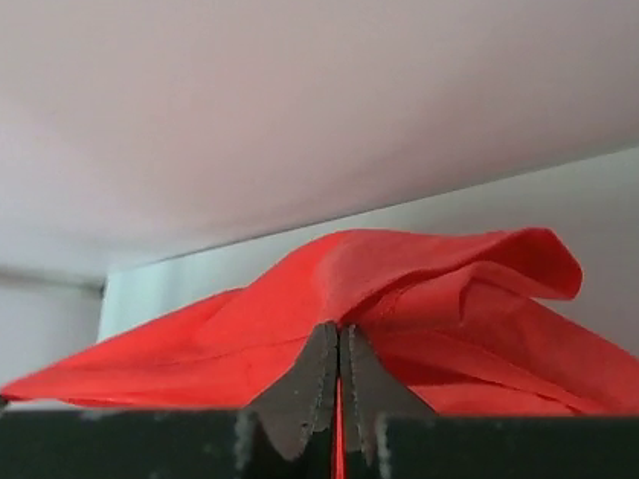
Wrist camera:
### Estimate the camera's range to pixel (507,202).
roughly 35.6 cm

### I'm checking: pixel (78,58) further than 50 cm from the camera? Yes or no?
no

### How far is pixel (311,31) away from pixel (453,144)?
roughly 12.0 cm

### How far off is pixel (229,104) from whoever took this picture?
roughly 29.6 cm

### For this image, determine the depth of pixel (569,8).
roughly 19.2 cm

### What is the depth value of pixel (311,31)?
roughly 22.4 cm

